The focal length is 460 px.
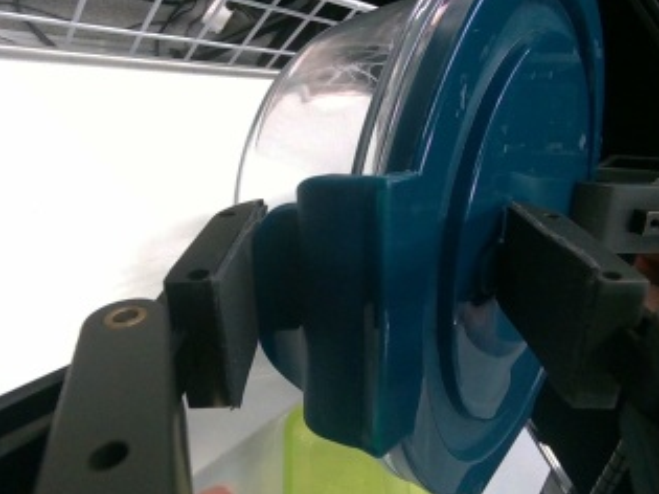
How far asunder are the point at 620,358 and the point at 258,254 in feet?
0.238

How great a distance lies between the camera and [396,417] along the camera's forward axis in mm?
94

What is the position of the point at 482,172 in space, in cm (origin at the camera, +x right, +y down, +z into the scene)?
(3.5, -1.7, 10.1)

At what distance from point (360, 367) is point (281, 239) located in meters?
0.032

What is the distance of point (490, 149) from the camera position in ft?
0.338

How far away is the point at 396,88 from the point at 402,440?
75mm

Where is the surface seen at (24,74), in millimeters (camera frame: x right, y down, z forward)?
(-102, -58, 157)

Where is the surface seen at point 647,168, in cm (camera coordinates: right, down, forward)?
(15.7, -3.9, 21.4)

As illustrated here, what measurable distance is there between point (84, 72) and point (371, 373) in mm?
158

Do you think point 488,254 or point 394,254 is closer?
point 394,254

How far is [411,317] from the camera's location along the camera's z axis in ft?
0.294

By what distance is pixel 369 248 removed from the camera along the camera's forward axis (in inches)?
3.18

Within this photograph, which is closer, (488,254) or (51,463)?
(51,463)

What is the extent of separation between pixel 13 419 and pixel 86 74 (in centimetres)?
14.4

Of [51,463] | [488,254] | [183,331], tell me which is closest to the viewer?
[51,463]

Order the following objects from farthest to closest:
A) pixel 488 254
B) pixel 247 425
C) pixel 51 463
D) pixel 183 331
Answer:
pixel 247 425
pixel 488 254
pixel 183 331
pixel 51 463

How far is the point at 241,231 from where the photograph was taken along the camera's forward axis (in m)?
0.095

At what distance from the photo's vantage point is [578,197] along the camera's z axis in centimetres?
16.5

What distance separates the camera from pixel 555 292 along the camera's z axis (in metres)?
0.088

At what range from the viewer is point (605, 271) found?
0.247 feet

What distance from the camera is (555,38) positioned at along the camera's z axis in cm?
13.5

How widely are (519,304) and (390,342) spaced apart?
38mm

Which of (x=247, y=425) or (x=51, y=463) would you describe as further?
(x=247, y=425)
